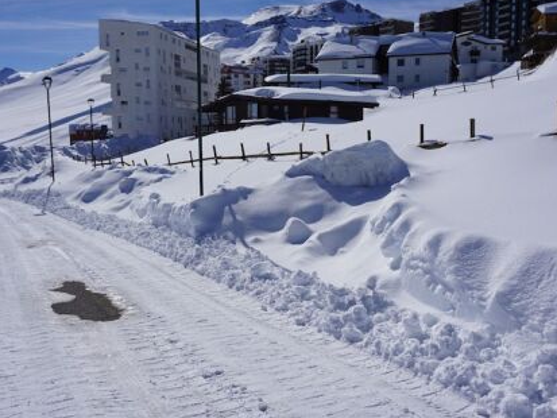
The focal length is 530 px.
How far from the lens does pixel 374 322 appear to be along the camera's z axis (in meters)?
8.37

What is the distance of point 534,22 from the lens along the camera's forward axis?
247 feet

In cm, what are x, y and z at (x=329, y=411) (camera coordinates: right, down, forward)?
(57, 226, 584)

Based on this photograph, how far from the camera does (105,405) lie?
6058mm

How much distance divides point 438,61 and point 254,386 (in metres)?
71.1

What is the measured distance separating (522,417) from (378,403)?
1528 mm

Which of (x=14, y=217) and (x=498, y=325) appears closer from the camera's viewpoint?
(x=498, y=325)

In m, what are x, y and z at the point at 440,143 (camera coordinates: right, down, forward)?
(5.35, -2.16, 17.42)

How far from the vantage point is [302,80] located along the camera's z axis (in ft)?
218

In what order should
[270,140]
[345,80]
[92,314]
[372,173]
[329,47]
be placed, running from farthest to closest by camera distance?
[329,47], [345,80], [270,140], [372,173], [92,314]

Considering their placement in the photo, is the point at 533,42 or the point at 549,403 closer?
the point at 549,403

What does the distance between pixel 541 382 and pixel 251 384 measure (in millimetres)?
3402

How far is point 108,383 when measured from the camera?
663cm

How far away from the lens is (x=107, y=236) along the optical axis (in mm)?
18672

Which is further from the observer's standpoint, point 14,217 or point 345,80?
point 345,80

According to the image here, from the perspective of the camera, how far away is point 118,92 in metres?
74.6

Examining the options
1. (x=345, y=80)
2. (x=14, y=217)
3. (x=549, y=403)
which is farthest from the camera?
(x=345, y=80)

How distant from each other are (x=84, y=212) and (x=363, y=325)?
1961 centimetres

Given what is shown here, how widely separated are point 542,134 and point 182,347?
482 inches

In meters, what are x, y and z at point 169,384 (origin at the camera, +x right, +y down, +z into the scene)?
(-1.36, 2.19, 6.55)

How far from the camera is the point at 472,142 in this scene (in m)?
16.7

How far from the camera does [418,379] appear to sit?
6.62m

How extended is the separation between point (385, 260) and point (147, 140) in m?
63.1
